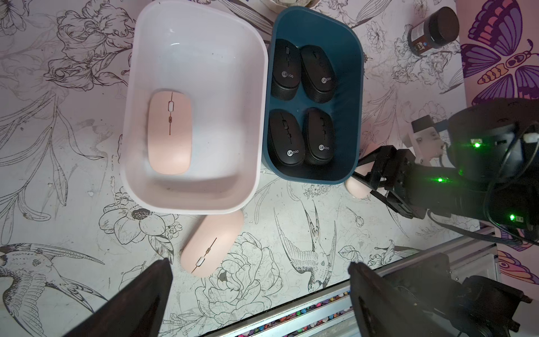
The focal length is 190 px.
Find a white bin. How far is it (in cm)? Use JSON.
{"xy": [204, 66], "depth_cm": 30.3}
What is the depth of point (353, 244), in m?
0.376
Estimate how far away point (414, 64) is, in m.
0.446
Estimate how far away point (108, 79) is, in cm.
26.4
